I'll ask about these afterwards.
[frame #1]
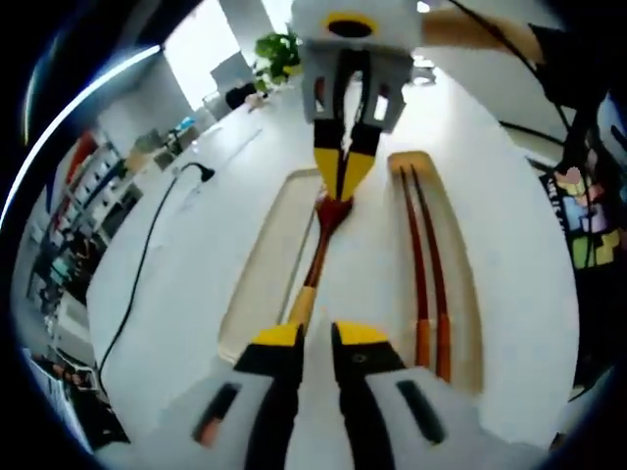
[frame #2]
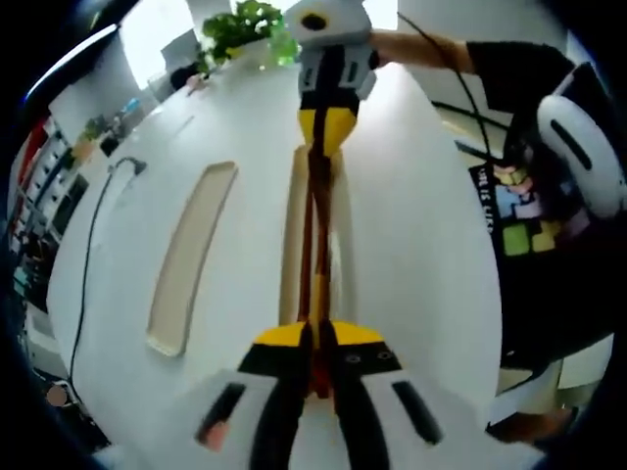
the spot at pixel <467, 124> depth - 62.5 inches
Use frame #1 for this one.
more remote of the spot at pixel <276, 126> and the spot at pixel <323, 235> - the spot at pixel <276, 126>
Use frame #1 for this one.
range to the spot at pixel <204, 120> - 96.1 inches
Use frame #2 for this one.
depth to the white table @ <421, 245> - 6.6 inches
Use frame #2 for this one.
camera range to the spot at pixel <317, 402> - 4.3 inches
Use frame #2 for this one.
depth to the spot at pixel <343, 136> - 6.6 inches
